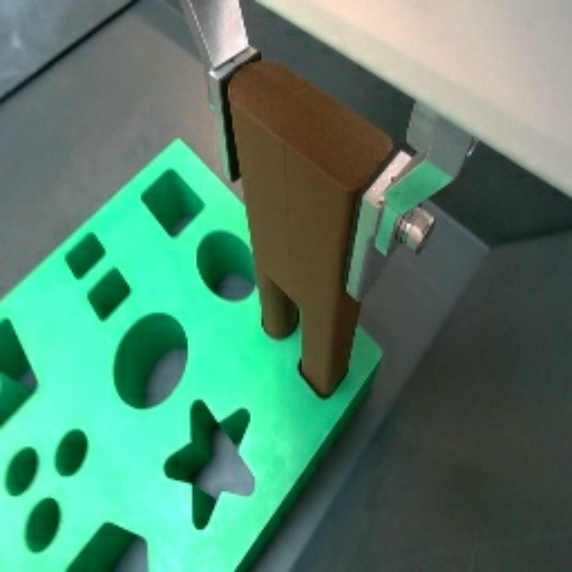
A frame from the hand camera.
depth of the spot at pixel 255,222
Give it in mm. 162
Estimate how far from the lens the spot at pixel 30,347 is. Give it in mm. 254
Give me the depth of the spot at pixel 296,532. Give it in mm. 238
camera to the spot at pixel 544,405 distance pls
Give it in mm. 181
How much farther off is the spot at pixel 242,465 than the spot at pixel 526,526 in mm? 103
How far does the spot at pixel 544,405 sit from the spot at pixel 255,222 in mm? 166
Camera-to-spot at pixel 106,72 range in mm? 453
